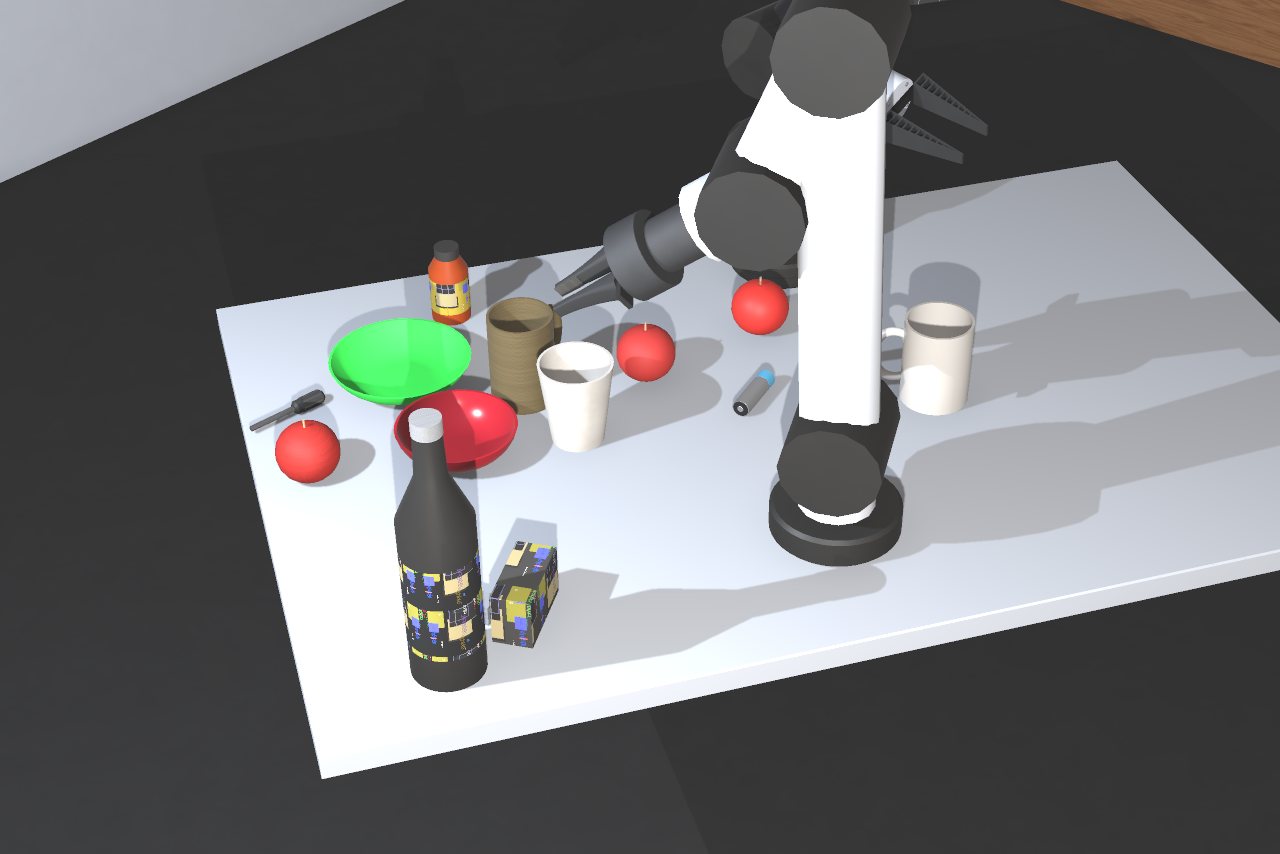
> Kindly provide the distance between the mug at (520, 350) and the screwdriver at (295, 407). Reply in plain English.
Approximately 0.27 metres.
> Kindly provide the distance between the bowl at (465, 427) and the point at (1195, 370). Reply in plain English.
Approximately 0.86 metres.
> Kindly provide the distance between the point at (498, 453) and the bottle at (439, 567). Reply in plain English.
Approximately 0.36 metres.
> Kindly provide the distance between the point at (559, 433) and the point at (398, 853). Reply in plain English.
Approximately 0.88 metres.
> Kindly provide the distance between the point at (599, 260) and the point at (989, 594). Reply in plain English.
Approximately 0.52 metres.
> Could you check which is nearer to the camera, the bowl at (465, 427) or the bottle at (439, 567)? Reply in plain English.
That's the bottle.
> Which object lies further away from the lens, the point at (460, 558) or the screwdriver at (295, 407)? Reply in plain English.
I'd go with the screwdriver at (295, 407).
